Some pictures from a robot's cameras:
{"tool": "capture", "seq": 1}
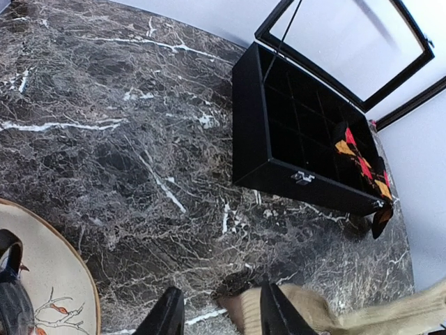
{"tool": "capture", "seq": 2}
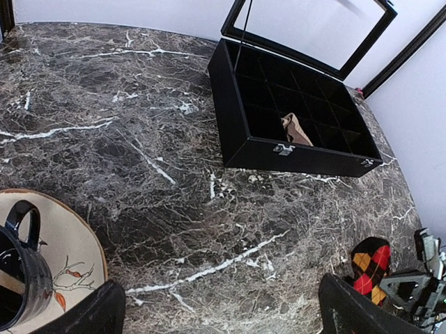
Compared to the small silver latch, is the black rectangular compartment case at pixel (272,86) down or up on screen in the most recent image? up
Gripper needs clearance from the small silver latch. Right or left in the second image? left
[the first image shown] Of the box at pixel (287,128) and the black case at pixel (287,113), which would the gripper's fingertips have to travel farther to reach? black case
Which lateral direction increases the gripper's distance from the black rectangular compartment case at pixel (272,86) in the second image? left
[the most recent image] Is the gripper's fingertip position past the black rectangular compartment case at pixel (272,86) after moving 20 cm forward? no
